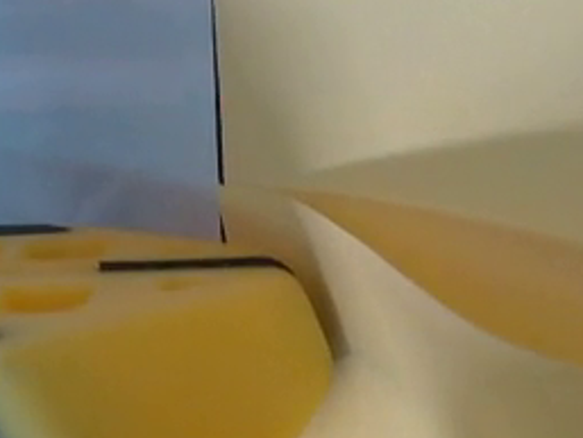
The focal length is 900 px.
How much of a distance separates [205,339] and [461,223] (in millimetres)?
29

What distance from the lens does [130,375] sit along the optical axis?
0.283 ft

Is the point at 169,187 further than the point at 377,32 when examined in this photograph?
Yes

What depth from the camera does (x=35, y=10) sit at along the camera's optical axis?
15.1 cm

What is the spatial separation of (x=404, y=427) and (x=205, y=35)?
0.183 feet

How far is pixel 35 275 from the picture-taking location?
0.102 m

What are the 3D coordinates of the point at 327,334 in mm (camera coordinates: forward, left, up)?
(109, -5, -14)

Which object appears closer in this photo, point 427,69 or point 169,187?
point 427,69

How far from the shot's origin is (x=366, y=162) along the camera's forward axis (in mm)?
100

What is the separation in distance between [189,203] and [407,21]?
0.046m

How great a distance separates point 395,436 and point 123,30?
0.070 meters

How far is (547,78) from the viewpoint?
0.081m

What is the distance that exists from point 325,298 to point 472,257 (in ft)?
0.078

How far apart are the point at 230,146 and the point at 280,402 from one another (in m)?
0.036

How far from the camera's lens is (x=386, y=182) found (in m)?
0.098

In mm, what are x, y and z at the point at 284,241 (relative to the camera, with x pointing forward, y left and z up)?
(112, 1, -3)

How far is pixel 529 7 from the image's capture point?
0.082 m

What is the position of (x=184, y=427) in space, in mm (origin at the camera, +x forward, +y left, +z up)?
(90, 11, -21)

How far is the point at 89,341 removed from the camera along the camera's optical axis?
0.274ft

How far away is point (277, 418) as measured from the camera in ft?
0.324

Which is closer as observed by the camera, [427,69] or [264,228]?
[427,69]
